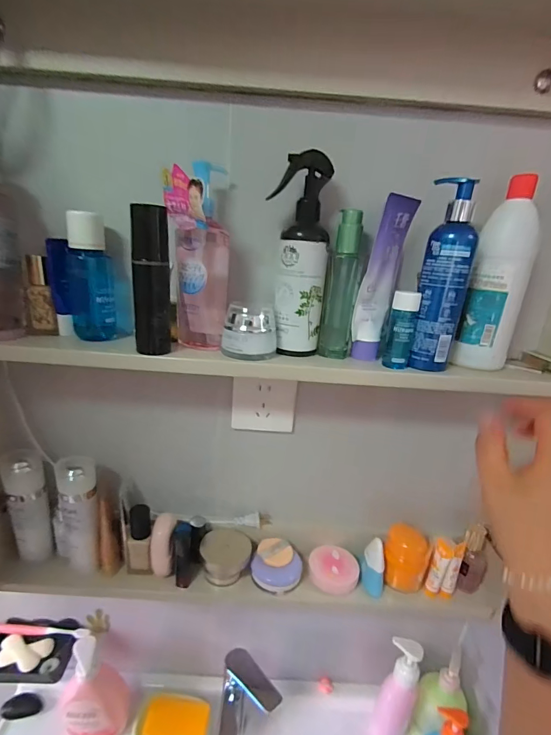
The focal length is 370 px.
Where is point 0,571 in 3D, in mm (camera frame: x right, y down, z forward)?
(-384, 286, 482)

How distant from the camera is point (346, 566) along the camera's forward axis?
535 millimetres

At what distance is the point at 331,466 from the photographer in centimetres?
60.2

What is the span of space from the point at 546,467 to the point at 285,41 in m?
0.692

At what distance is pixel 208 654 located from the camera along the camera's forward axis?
651 mm

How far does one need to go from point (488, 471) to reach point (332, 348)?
21.5cm

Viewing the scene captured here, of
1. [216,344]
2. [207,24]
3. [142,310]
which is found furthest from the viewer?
[207,24]

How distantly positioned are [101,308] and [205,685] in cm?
68.8

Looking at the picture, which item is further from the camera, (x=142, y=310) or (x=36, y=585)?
(x=36, y=585)

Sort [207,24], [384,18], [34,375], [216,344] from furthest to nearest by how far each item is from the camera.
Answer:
[384,18]
[207,24]
[34,375]
[216,344]

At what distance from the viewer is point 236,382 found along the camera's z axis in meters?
0.490

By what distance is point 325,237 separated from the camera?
417mm

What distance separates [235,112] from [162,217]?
14.6cm

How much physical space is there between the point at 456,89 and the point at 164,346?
65.8cm

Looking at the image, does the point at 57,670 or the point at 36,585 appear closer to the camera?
the point at 36,585

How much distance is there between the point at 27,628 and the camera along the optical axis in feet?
2.018

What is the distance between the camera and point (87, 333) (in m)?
0.439

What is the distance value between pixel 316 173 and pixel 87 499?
478mm

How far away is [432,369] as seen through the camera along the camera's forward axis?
0.428m

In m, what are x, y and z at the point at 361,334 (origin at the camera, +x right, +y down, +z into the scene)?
(0.098, -0.036, 0.438)

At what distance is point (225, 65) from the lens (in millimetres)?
598

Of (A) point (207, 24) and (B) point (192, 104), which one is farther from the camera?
(A) point (207, 24)

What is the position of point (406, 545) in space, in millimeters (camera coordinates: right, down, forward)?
(186, 258, 522)
